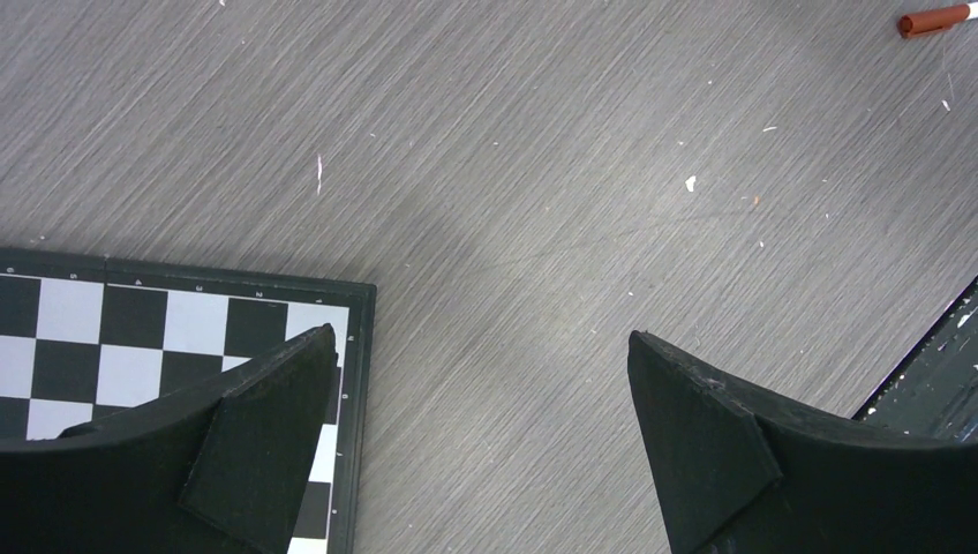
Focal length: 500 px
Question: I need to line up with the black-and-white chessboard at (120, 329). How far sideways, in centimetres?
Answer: Something like 21.5 cm left.

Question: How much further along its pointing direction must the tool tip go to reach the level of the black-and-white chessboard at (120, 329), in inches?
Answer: 3.3 in along the approach axis.

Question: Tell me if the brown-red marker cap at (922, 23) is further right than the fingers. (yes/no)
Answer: Yes.

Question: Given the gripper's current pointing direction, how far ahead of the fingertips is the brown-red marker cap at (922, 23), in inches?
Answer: The brown-red marker cap at (922, 23) is 10.1 in ahead.

